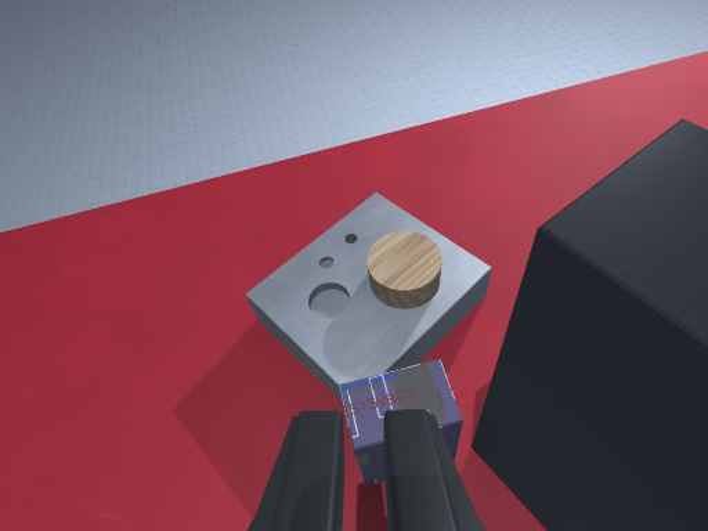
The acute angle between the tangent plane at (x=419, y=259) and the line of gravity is 90°.
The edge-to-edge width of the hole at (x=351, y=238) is 9mm.
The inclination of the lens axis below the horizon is 53°.
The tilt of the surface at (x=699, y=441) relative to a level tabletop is 90°.
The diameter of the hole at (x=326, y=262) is 10mm.
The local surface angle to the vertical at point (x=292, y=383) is 90°.
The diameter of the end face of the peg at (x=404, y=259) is 43mm.
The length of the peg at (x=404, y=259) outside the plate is 20mm.
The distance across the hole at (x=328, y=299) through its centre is 26mm.
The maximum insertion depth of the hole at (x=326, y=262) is 4mm.
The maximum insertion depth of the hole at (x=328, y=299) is 8mm.
